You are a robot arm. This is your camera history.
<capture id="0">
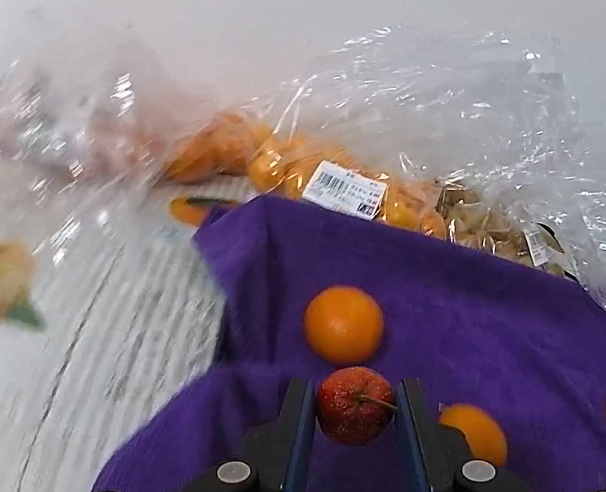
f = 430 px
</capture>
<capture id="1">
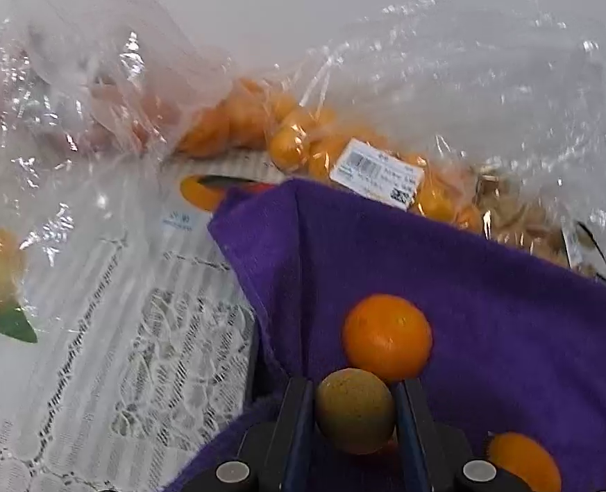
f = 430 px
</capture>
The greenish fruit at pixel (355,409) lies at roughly 10.6 centimetres from the camera.
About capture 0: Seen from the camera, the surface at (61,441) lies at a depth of 14.2 centimetres.
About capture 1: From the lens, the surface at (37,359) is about 14.5 centimetres away.
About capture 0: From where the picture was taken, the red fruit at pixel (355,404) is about 10.6 centimetres away.
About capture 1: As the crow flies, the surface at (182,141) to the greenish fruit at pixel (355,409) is 22.0 centimetres.
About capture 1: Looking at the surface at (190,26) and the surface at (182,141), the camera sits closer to the surface at (182,141).
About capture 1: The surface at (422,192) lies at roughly 28.6 centimetres from the camera.
